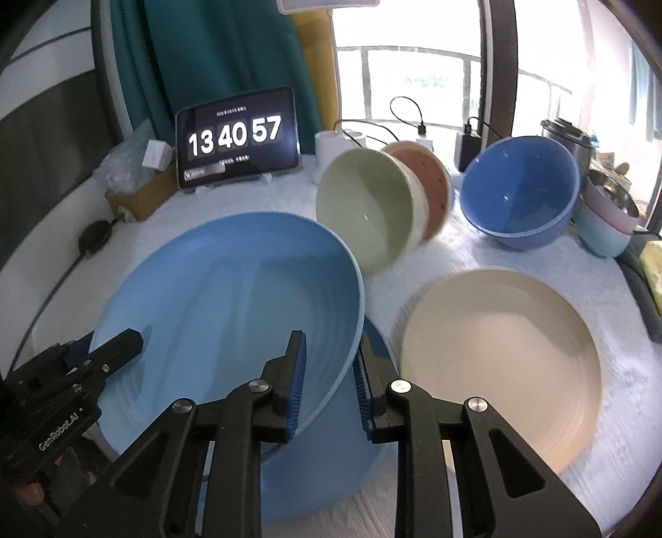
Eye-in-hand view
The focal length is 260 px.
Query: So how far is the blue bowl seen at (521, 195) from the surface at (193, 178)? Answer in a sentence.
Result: The distance of the blue bowl seen at (521, 195) from the surface at (193, 178) is about 55 centimetres.
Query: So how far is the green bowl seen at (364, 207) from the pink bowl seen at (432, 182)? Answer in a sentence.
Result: The distance of the green bowl seen at (364, 207) from the pink bowl seen at (432, 182) is about 8 centimetres.
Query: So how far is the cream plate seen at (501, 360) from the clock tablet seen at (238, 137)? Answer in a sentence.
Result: The distance of the cream plate seen at (501, 360) from the clock tablet seen at (238, 137) is about 50 centimetres.
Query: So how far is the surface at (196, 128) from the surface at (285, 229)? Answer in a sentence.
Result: The distance of the surface at (196, 128) from the surface at (285, 229) is about 39 centimetres.
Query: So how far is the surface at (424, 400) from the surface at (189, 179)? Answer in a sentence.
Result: The distance of the surface at (424, 400) from the surface at (189, 179) is about 50 centimetres.
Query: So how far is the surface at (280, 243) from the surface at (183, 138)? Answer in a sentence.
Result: The distance of the surface at (280, 243) from the surface at (183, 138) is about 40 centimetres.
